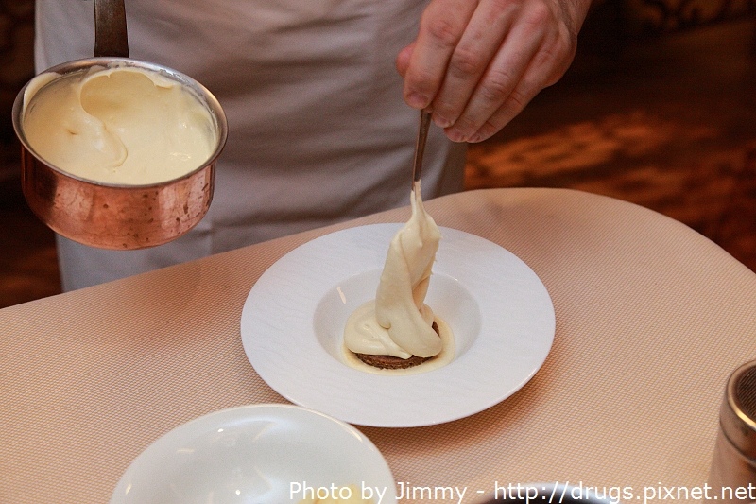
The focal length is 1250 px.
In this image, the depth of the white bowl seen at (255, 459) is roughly 91.2 cm.
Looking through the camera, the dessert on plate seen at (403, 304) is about 107.3 cm away.
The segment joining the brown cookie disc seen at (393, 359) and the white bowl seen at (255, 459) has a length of 20.3 cm.
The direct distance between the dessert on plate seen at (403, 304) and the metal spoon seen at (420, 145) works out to 13.6 cm.
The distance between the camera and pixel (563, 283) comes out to 112.7 cm.
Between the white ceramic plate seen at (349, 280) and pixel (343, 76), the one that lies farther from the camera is pixel (343, 76).
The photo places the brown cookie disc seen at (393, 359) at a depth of 107.7 cm.
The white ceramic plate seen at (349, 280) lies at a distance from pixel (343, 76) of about 28.3 cm.
